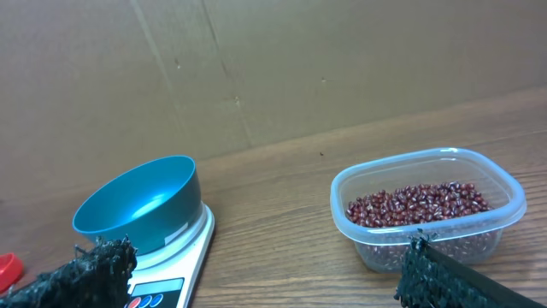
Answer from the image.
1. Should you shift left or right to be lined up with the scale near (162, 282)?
To line up with the scale near (162, 282), the gripper must shift left.
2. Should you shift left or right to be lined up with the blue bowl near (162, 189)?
To line up with the blue bowl near (162, 189), the gripper must shift left.
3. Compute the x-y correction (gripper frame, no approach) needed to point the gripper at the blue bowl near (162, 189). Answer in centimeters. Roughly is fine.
The in-plane displacement from the gripper axis to the blue bowl near (162, 189) amounts to 18 cm left and 17 cm down.
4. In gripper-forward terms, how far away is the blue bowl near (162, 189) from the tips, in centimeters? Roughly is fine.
In the pointing direction, the distance still to close between the jaws and the blue bowl near (162, 189) is 31 cm.
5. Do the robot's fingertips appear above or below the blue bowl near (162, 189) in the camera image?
In the camera image, the robot's fingertips are below the blue bowl near (162, 189).
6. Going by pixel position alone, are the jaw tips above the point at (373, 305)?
Yes.
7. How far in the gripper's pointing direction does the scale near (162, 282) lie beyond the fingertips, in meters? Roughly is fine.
Measured along the approach axis, the fingertips are short of the scale near (162, 282) by 0.16 m.
